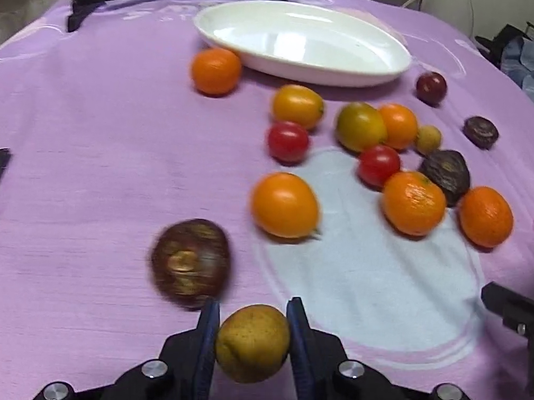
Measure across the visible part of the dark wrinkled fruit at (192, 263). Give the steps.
Physical size ≈ 3.9 cm
Endpoints: (152, 271), (230, 257)
Size in pixels = sqrt((230 - 152)^2 + (271 - 257)^2) = 79 px
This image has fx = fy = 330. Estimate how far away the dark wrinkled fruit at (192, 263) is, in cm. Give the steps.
Depth = focal length * physical size / size in pixels = 330 * 3.9 / 79 = 16.3 cm
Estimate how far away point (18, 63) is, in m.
0.301
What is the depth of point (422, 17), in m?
0.535
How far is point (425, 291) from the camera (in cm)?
17.0
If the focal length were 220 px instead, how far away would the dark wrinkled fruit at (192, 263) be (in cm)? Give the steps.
Depth = focal length * physical size / size in pixels = 220 * 3.9 / 79 = 10.9 cm
